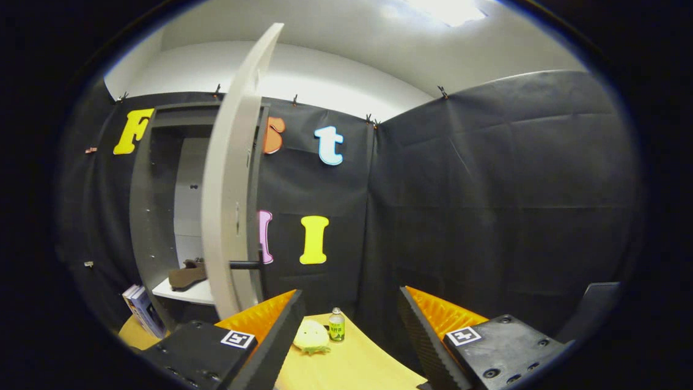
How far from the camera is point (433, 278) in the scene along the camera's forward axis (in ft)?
2.56

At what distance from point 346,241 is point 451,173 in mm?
816

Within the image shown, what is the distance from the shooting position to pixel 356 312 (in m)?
1.27

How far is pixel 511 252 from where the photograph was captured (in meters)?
0.51

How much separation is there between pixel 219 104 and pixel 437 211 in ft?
3.07

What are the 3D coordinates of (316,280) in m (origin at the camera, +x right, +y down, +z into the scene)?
(-0.198, 0.625, 1.161)

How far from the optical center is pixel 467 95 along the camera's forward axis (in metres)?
0.68

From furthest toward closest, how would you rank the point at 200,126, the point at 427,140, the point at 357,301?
the point at 357,301
the point at 427,140
the point at 200,126

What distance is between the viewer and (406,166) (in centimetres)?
106.6

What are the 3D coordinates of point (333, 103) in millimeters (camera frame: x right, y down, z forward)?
(-100, -773, 1334)

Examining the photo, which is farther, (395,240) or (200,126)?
(395,240)

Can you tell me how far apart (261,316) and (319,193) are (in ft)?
3.66

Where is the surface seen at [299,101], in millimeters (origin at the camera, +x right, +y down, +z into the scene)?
(-321, -739, 1208)

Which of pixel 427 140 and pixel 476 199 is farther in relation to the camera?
pixel 427 140

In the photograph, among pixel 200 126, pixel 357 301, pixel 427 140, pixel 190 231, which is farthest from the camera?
pixel 357 301

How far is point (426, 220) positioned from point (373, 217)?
1.500 ft

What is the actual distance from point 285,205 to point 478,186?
97.2 cm

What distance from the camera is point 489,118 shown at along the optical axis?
606 mm

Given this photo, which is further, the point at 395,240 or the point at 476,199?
the point at 395,240

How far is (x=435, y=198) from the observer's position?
859 mm

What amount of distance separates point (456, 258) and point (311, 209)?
83.5cm

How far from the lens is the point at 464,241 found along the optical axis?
0.69m

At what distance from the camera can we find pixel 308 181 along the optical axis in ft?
3.82
